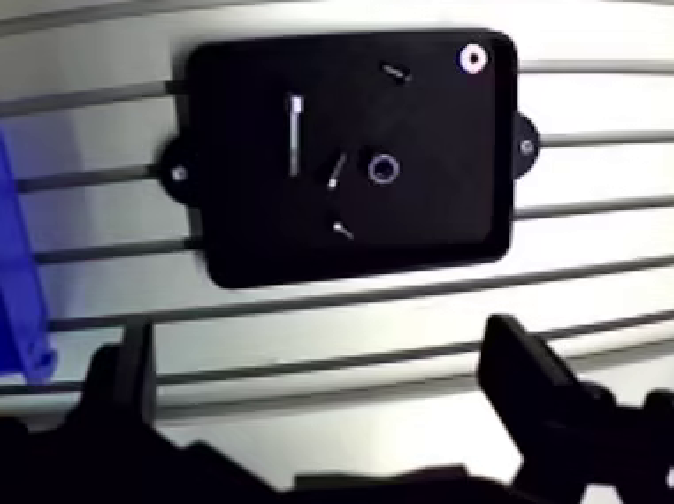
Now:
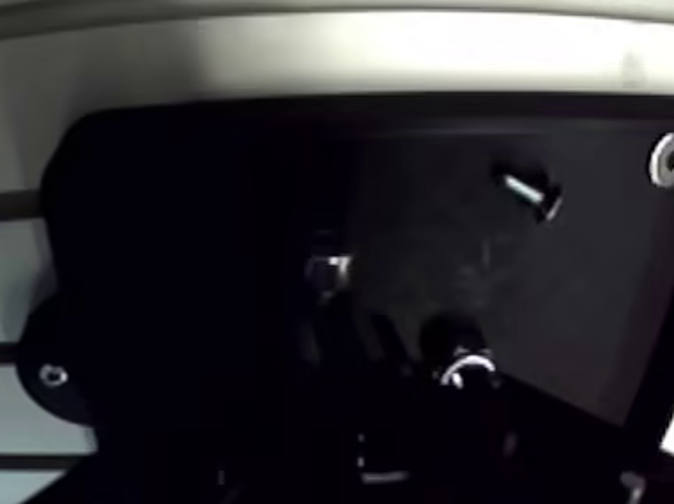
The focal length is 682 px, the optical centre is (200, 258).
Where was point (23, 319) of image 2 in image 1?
[161, 151]
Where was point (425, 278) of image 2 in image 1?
[354, 120]
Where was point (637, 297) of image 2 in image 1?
[473, 134]
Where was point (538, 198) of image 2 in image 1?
[400, 75]
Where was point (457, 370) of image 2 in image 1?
[376, 164]
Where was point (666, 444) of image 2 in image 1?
[529, 246]
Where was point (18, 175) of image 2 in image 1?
[163, 73]
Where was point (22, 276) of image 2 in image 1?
[163, 126]
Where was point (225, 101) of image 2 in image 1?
[259, 38]
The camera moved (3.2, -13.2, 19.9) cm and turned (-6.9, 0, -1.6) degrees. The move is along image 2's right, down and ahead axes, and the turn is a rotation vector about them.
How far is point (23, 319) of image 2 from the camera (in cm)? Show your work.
In image 1: (161, 151)
Lens distortion: small
With the camera's turn undone = (161, 151) rotated by (6.9, 0, 1.6) degrees = (164, 64)
Disparity in y = 64 − 319 = -255 px
Pixels from centre = 64 − 258 = -194 px
Depth = (focal length × move down − pixels from centre × move ahead) / disparity = (682 × (-13.2) − (-194) × 19.9) / (-255) = (-9002.4 − (-3860.6)) / (-255) = -5141.8 / (-255) = 20.2 cm
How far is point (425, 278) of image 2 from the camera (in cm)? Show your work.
In image 1: (354, 120)
Lens distortion: too large to triangulate
Depth by eye ≈ 18.5 cm
